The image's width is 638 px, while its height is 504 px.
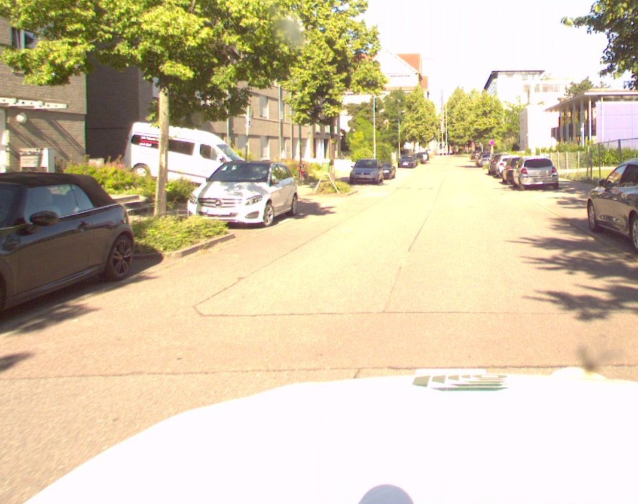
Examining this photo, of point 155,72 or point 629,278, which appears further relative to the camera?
point 155,72

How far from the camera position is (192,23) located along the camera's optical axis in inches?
370

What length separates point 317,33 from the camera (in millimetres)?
22315

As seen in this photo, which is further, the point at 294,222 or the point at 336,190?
the point at 336,190

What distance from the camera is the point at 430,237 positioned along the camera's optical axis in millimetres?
11052

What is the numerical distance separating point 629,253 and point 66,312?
24.3ft

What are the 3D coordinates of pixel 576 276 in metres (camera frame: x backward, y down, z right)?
(-7.06, 0.36, 3.30)

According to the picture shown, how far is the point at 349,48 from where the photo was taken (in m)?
24.5

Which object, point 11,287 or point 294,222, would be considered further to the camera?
point 294,222

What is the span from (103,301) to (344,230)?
6.29m

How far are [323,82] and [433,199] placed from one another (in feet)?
21.9

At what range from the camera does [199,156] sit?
2495cm

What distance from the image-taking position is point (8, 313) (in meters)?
6.92

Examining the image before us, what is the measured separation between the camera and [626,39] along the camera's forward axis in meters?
15.0

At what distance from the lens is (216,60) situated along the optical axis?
11284 mm

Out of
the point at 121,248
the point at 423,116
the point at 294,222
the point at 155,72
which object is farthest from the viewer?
the point at 423,116

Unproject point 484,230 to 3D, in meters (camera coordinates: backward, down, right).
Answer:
(-11.73, -0.39, 3.47)

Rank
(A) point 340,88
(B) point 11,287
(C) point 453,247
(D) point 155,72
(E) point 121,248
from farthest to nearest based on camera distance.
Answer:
(A) point 340,88 > (D) point 155,72 > (C) point 453,247 > (E) point 121,248 > (B) point 11,287

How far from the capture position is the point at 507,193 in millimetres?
22809

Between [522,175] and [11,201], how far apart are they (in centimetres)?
1951

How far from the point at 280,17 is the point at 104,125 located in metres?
21.3

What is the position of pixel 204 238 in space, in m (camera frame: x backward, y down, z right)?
(-11.73, -0.31, -1.99)

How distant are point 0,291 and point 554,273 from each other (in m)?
6.02
